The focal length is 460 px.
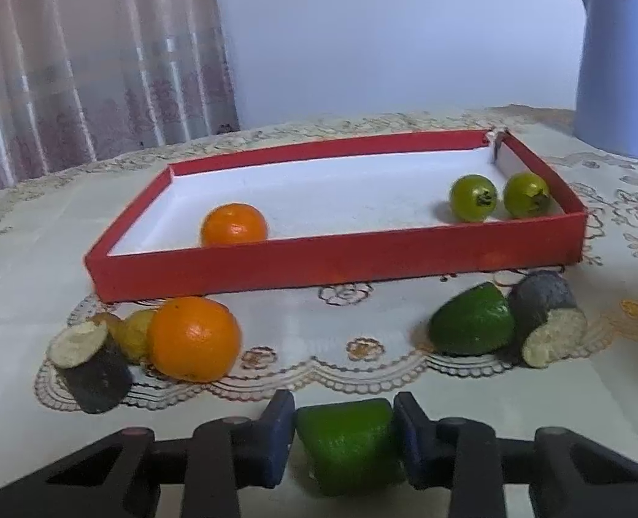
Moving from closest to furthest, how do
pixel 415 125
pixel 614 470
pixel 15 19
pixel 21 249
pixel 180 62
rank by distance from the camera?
pixel 614 470
pixel 21 249
pixel 415 125
pixel 15 19
pixel 180 62

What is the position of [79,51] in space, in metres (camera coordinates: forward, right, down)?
(0.820, -0.521, -0.456)

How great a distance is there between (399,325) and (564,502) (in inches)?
6.55

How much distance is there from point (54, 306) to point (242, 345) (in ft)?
0.525

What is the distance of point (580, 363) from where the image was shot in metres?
0.184

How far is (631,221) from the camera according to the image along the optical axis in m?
0.294

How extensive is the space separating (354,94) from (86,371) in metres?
1.115

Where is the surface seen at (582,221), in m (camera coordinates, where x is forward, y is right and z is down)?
(0.235, 0.153, -0.024)

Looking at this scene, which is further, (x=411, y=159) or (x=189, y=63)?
(x=189, y=63)

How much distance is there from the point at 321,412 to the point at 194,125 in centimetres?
124.7

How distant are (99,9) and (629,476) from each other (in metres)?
1.128

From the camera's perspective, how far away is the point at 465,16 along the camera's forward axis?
953 millimetres

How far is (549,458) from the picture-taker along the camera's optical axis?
75 mm

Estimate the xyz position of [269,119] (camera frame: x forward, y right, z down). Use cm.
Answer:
(129.7, -14.9, -41.1)

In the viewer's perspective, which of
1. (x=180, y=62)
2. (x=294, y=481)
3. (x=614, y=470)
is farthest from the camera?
(x=180, y=62)

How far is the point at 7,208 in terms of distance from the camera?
1.678 feet

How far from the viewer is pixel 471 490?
69 millimetres

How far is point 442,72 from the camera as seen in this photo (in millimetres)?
1050

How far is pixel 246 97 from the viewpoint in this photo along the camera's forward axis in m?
1.290

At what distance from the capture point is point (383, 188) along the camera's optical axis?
1.243 feet

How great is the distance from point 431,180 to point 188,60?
1050mm

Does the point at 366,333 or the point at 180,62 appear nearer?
the point at 366,333
